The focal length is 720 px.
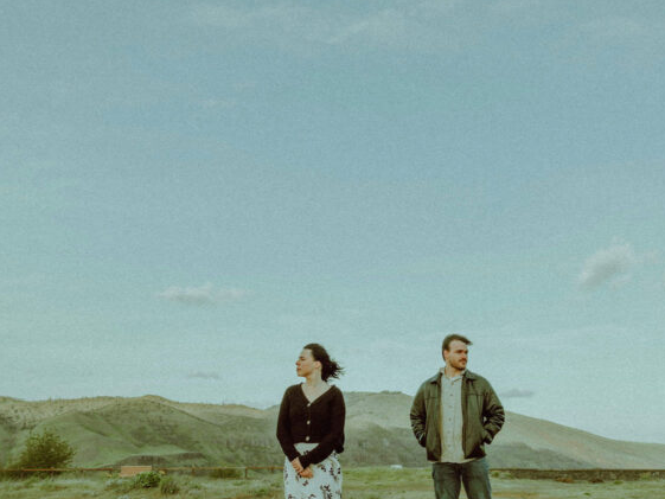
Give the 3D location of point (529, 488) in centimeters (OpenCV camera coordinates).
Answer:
(1043, 1275, 3673)

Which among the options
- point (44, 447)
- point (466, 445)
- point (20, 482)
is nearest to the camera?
point (466, 445)

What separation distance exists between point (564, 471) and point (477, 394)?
47.4 m

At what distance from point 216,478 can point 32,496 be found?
14118 mm

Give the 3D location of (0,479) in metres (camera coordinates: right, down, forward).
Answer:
(-17.41, 12.25, 38.42)

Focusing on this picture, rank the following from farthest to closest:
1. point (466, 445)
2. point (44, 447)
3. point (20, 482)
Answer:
point (44, 447) → point (20, 482) → point (466, 445)

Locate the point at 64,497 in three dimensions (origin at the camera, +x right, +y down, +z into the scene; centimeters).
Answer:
(-807, 757, 2191)

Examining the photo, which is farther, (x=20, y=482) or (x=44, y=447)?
(x=44, y=447)

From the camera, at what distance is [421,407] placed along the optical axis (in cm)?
767

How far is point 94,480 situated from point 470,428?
30149 mm

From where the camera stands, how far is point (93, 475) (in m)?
38.4

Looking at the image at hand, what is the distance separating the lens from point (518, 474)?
48976 millimetres

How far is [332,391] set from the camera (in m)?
6.98

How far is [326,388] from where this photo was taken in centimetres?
700

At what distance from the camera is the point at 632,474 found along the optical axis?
49235 mm

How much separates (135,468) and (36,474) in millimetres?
6498

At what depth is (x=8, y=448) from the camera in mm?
80709

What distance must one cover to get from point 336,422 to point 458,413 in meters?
1.40

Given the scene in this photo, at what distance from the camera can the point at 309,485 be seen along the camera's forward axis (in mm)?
6845

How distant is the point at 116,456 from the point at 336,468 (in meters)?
74.8

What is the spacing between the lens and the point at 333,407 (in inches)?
271
